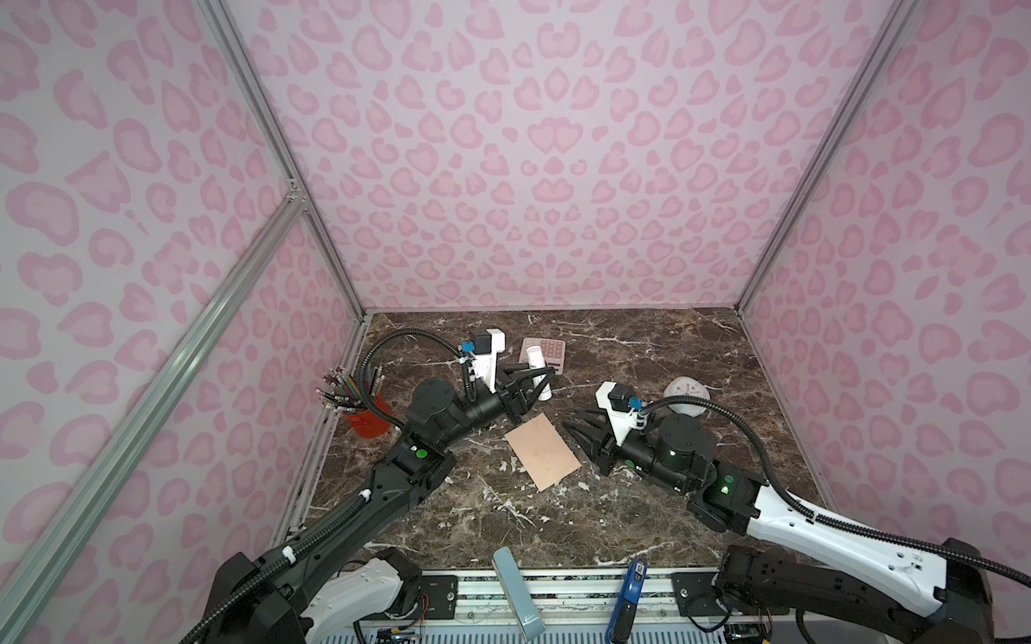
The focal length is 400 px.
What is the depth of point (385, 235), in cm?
107.1
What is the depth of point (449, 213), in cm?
102.5
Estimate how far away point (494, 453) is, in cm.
93.7
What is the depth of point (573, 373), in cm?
107.6
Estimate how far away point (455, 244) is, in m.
1.099
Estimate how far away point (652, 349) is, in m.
1.132
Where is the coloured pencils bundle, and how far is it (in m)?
(339, 390), 0.860 m
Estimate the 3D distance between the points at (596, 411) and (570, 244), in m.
0.585
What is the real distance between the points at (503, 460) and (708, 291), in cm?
80.3
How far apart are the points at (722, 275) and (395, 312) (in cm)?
98.7
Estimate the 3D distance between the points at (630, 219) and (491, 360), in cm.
64.9
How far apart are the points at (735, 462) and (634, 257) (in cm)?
58.5
